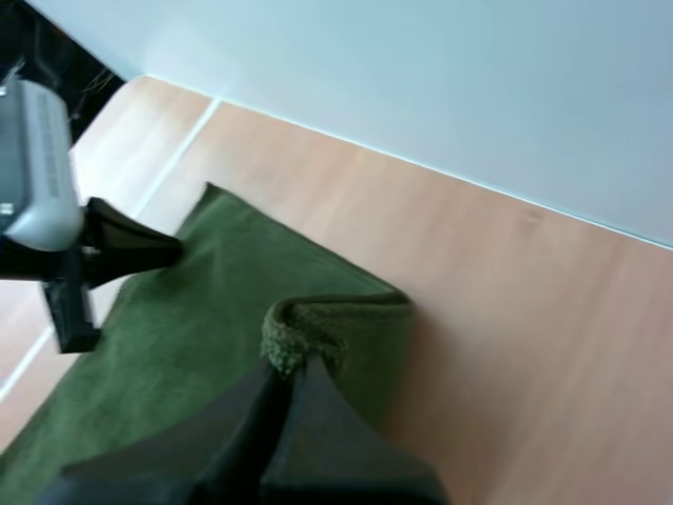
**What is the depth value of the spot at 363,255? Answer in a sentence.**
The distance from the camera to the spot at 363,255 is 27.4 centimeters.

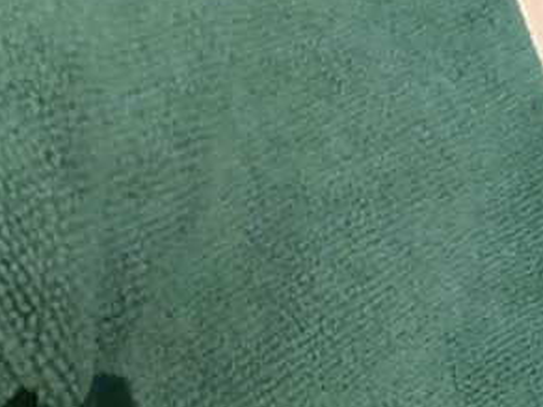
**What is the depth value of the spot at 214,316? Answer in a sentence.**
The distance from the camera to the spot at 214,316 is 15.6 centimeters.

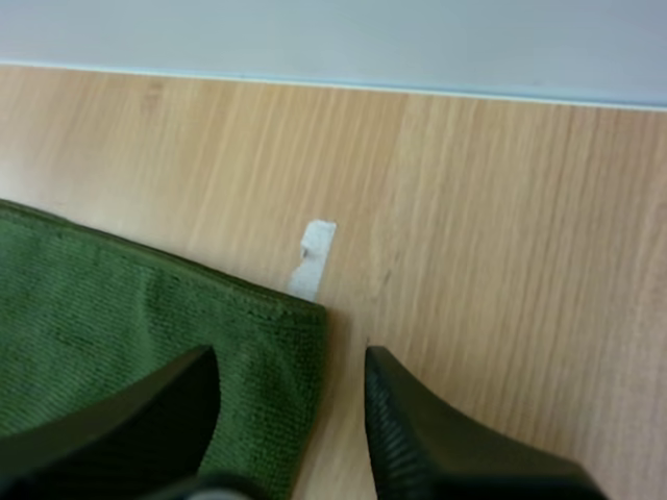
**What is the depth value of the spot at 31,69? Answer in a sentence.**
The distance from the camera to the spot at 31,69 is 23.9 centimeters.

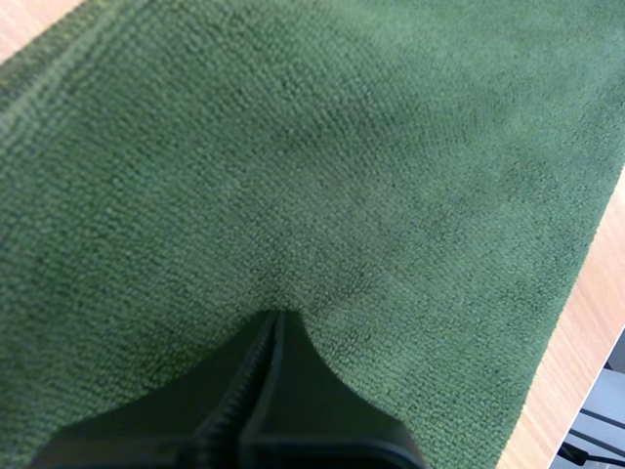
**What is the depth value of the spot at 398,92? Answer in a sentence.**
The distance from the camera to the spot at 398,92 is 12.4 centimeters.

